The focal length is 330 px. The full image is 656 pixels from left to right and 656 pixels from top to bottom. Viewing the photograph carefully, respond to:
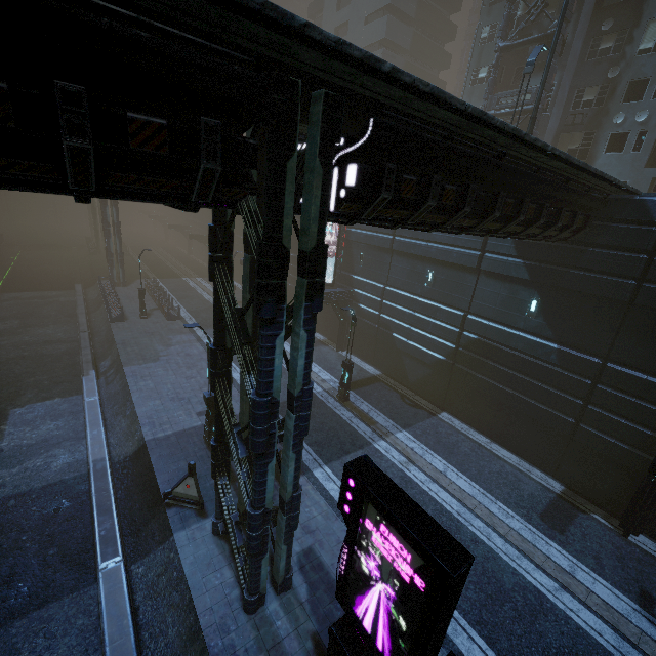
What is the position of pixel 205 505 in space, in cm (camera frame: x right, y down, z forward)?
(-435, 631, 1164)

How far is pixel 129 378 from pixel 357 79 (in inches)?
762

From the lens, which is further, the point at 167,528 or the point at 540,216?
the point at 167,528

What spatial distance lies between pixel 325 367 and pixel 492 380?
34.4ft

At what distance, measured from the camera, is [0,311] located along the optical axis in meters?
28.2

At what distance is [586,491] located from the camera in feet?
45.9

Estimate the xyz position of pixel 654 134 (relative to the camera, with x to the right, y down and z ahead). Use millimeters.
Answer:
(20715, -12260, 20812)

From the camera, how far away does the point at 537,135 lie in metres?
24.3

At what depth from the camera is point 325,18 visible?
43.6 meters

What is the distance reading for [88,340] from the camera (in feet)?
76.4

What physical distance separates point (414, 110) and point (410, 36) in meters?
45.0

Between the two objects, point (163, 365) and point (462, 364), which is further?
point (163, 365)

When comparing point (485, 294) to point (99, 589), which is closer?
point (99, 589)

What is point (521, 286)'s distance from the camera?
15094 mm

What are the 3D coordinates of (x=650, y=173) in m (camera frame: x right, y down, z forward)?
(20.81, -9.96, 21.17)

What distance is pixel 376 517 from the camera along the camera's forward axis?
554cm

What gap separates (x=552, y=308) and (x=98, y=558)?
745 inches

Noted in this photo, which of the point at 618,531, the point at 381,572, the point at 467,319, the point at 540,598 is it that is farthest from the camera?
the point at 467,319

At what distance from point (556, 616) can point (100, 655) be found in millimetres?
12545

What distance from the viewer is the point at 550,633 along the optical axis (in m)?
9.11

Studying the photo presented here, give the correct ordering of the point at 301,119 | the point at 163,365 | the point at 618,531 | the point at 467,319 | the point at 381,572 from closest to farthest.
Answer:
the point at 381,572 → the point at 301,119 → the point at 618,531 → the point at 467,319 → the point at 163,365

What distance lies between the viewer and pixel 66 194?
4.34 meters

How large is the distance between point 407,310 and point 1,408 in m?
22.6
